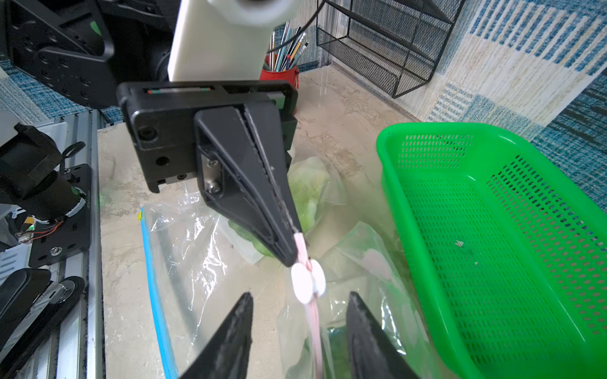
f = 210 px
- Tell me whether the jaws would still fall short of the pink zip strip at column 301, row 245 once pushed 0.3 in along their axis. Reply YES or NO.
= YES.
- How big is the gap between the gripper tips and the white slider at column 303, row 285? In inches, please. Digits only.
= 0.4
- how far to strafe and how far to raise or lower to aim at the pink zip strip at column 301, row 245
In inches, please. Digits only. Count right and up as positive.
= [+0.0, +0.7]
